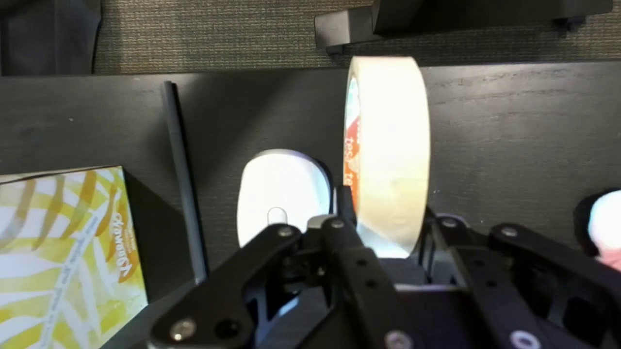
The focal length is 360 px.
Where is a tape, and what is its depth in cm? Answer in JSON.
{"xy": [392, 135], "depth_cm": 13.7}
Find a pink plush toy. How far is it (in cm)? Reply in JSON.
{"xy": [607, 223], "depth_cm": 22.2}
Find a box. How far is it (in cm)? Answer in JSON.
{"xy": [73, 252], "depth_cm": 21.1}
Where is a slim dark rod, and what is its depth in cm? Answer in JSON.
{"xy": [183, 179], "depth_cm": 26.0}
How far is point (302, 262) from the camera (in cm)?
11.8
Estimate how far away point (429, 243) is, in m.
0.140
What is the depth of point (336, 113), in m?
0.247
